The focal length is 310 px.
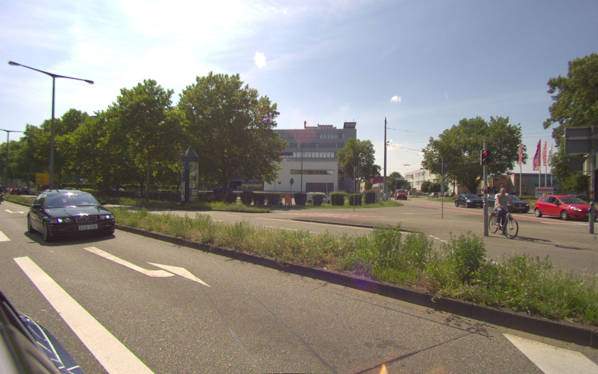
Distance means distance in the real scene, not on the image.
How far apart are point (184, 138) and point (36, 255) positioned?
89.6 ft

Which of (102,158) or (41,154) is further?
(41,154)

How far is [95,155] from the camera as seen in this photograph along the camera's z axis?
135 ft

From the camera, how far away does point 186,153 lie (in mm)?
32503

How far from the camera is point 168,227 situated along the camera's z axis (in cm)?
917

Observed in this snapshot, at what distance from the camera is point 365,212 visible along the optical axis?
25630 millimetres

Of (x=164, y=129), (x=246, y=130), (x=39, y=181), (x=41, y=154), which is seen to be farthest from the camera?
(x=39, y=181)

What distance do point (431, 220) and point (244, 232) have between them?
1408 cm

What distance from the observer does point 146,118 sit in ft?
104

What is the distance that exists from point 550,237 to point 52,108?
3123 cm

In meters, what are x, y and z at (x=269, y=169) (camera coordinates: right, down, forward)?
(-3.06, -1.92, 38.13)

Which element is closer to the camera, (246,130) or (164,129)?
(164,129)

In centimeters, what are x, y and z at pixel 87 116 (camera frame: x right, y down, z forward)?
(-3629, -1186, 5457)

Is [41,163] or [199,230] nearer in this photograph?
[199,230]

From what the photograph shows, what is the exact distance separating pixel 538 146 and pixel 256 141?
55872mm

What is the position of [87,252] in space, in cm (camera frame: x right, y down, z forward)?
(-477, 149, 715)

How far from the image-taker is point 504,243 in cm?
977

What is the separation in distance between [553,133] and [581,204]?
50006 millimetres

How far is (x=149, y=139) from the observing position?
101 feet

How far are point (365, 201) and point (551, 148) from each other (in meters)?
54.7

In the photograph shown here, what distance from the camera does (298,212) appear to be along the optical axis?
82.9ft

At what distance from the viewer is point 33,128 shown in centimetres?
6235

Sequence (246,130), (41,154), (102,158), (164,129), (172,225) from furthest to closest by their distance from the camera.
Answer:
(41,154)
(102,158)
(246,130)
(164,129)
(172,225)
